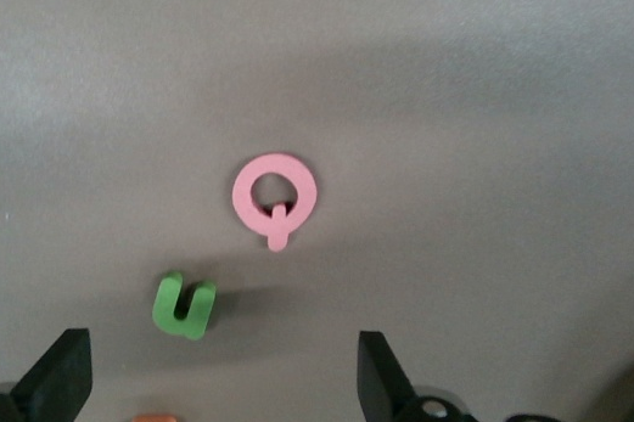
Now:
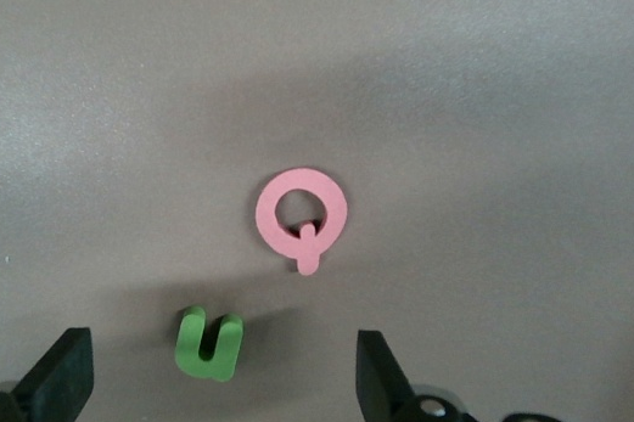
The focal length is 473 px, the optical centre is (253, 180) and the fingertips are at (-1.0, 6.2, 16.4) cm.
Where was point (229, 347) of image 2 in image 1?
[201, 309]
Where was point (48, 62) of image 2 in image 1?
[50, 39]
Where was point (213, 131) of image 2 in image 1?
[199, 114]
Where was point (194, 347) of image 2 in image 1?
[170, 308]
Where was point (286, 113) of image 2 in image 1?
[268, 101]
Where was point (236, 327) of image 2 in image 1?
[209, 293]
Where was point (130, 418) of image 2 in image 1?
[110, 366]
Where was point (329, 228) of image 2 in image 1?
[299, 209]
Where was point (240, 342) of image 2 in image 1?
[211, 306]
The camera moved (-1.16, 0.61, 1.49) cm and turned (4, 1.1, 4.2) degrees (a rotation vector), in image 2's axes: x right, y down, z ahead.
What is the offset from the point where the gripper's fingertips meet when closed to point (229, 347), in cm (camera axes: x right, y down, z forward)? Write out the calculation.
Same point in image 1: (201, 309)
Lens distortion: small
Without the rotation = (201, 309) rotated by (-4, -1.1, -4.2) degrees = (202, 349)
Parallax in x = 202 - 229 = -27 px
Pixels from centre = 202 - 253 = -51 px
Depth = (focal length · move right - pixels from centre · move ahead) / parallax = (473 · (-1.16) - (-51) · 1.49) / (-27) = (-548.68 - (-75.99)) / (-27) = -472.69 / (-27) = 17.5 cm
Right of the camera = (x - centre x) · depth / focal length = (229 - 253) · 17.5 / 473 = -0.9 cm
Down from the camera = (y - centre y) · depth / focal length = (347 - 180) · 17.5 / 473 = 6.2 cm
Offset = (right, down, depth) - fingertips = (-0.9, 6.2, 17.5) - (-1.0, 6.2, 16.4) = (0.1, 0.0, 1.1) cm
If I closed now, would that point be between the fingertips? maybe
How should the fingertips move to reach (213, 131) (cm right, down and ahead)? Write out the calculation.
Same point in image 1: (199, 114)
Lens distortion: small
Without the rotation = (199, 114) rotated by (-4, -1.1, -4.2) degrees = (187, 152)
Parallax in x = 187 - 213 = -26 px
Pixels from centre = 187 - 253 = -66 px
Depth = (focal length · move right - pixels from centre · move ahead) / parallax = (473 · (-1.16) - (-66) · 1.49) / (-26) = (-548.68 - (-98.34)) / (-26) = -450.34 / (-26) = 17.3 cm
Right of the camera = (x - centre x) · depth / focal length = (213 - 253) · 17.3 / 473 = -1.5 cm
Down from the camera = (y - centre y) · depth / focal length = (131 - 180) · 17.3 / 473 = -1.8 cm
Offset = (right, down, depth) - fingertips = (-1.5, -1.8, 17.3) - (-1.0, 6.2, 16.4) = (-0.5, -8.0, 0.9) cm
If I closed now, would that point be between the fingertips? no
